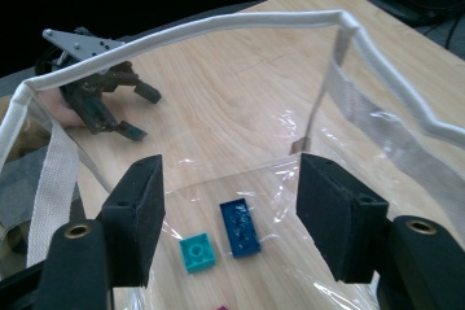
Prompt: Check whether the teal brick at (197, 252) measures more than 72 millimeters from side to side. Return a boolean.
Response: false

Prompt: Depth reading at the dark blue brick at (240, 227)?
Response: I'd estimate 317 millimeters.

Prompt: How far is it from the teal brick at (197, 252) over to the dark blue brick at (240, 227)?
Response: About 55 millimeters apart.

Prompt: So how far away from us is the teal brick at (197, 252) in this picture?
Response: I'd say 302 millimeters.

